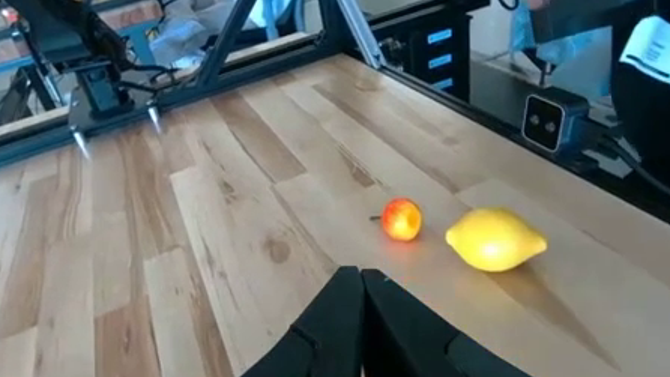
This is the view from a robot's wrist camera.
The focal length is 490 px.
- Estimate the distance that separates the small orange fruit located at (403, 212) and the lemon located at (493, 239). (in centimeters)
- around 7.5 cm
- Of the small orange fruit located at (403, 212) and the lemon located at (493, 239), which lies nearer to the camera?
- the lemon
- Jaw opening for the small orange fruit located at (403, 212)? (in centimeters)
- around 3.0 cm
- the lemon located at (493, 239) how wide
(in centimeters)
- around 4.6 cm
